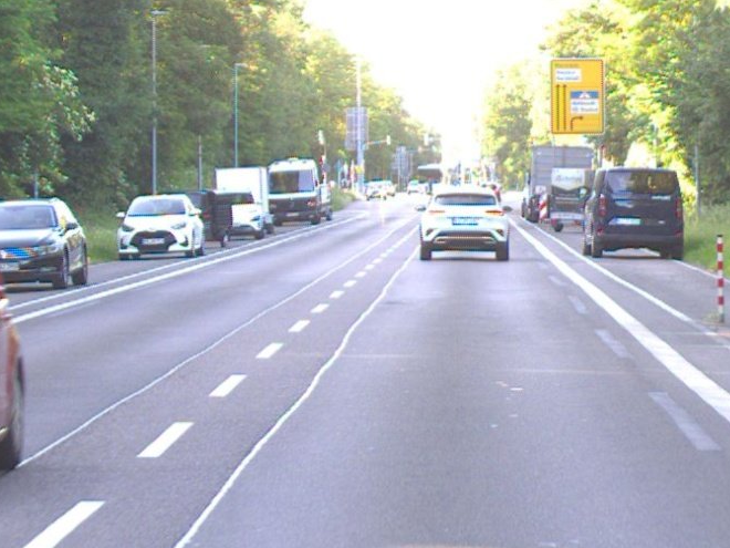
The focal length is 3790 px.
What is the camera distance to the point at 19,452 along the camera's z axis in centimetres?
1890

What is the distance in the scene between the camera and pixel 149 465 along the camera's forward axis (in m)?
20.1

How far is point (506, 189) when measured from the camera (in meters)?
76.3

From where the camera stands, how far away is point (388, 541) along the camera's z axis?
52.5 feet

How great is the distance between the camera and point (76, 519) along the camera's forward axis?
17.1 m

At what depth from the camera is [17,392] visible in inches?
747
